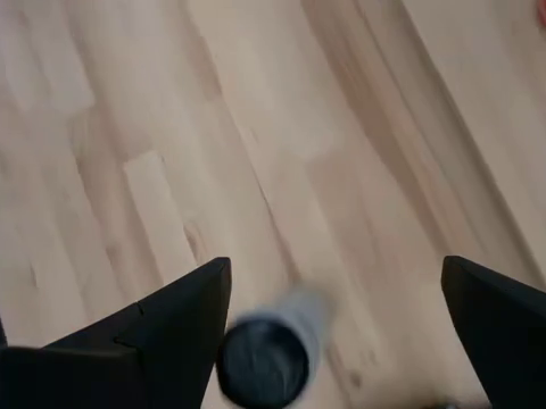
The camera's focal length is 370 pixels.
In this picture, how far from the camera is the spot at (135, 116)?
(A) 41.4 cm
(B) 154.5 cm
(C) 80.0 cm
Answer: A
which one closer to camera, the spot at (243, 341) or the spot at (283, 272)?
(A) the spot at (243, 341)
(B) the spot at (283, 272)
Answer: A
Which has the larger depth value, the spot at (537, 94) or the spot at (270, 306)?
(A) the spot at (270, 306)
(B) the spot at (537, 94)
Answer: A
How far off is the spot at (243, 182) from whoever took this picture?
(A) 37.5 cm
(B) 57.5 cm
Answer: A
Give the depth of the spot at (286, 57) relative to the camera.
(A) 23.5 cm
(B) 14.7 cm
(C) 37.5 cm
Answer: C
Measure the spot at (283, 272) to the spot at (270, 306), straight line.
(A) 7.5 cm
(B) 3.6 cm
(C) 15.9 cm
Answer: B
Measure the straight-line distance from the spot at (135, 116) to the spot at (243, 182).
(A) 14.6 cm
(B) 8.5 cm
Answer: A
